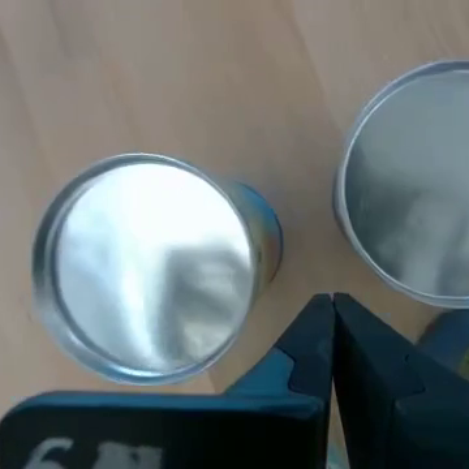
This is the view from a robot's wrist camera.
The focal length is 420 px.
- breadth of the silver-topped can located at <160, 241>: 6.6 cm
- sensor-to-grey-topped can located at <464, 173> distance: 11.7 cm
